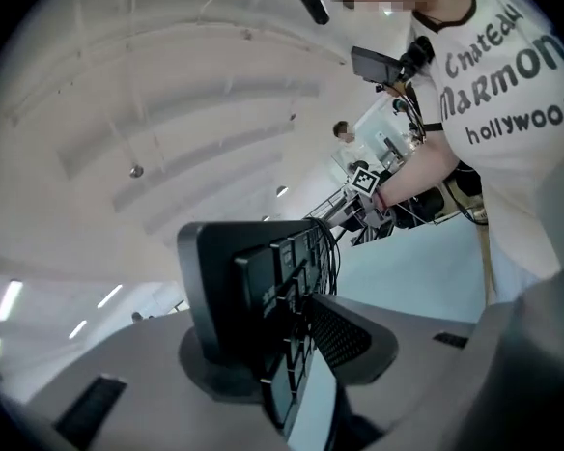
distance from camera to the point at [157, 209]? approximately 3.2 m
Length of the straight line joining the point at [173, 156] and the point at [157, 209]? approximately 1.6 m
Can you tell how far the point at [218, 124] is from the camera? approximately 2.5 m
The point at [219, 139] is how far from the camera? approximately 2.9 m
